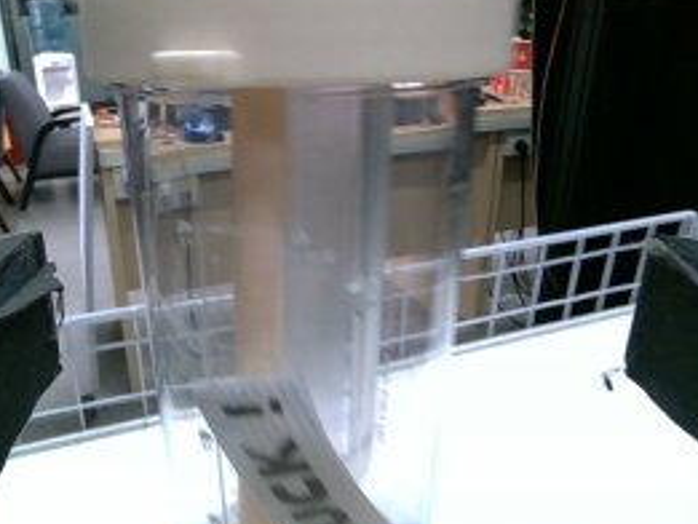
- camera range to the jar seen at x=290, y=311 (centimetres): 11.1
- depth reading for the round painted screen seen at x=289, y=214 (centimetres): No round painted screen in this image
